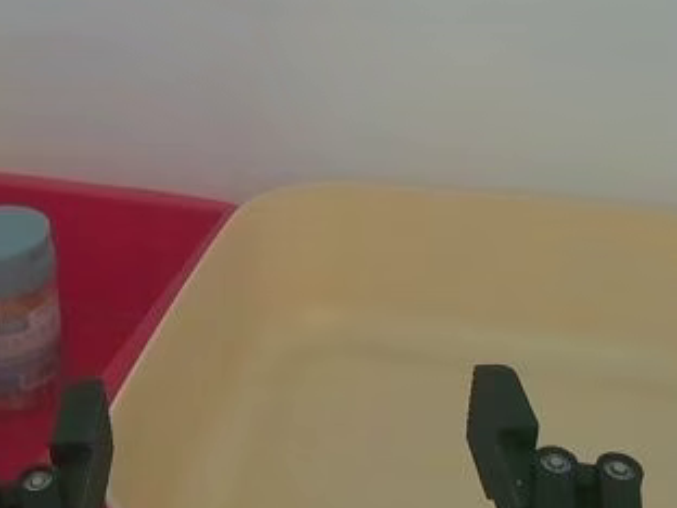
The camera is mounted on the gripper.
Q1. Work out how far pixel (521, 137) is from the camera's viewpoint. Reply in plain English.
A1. Relative to the camera, pixel (521, 137) sits at a depth of 0.413 m.

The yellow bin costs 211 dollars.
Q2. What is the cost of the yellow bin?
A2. The yellow bin costs 211 dollars.

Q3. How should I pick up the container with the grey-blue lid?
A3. Grip its sides gently, keeping it upright.

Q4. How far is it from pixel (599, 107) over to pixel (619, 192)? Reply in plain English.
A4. In the real scene, pixel (599, 107) and pixel (619, 192) are separated by 0.043 m, point to point.

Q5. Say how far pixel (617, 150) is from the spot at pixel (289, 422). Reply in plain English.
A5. The direct distance between pixel (617, 150) and the spot at pixel (289, 422) works out to 0.196 m.

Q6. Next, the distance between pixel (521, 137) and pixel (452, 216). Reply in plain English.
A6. distance from pixel (521, 137) to pixel (452, 216) is roughly 0.051 m

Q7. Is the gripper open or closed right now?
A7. The gripper is open, with its two fingers spread well apart.

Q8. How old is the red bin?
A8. Can't tell from the photo.

